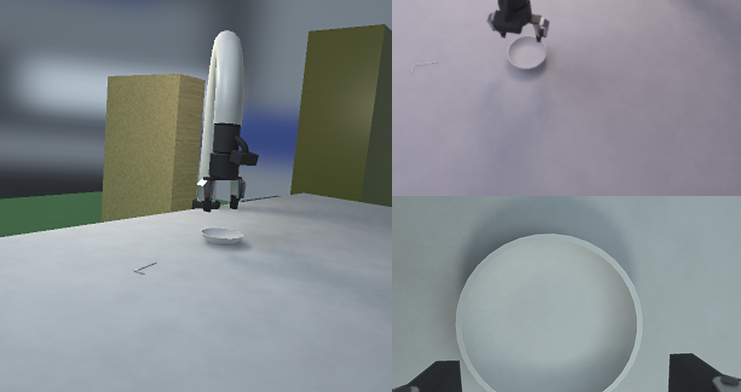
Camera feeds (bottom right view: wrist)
- What's the distance from my viewpoint to the bowl at x=549, y=317? Roughly is fine.
- 7 inches
- What is the distance between the camera and the surface at x=731, y=288? Roughly is fine.
- 7 inches
- How far from the camera would you say the surface at x=731, y=299 is? Roughly is fine.
- 7 inches
- What depth does the camera see the surface at x=491, y=227 at? Roughly is fine.
- 7 inches
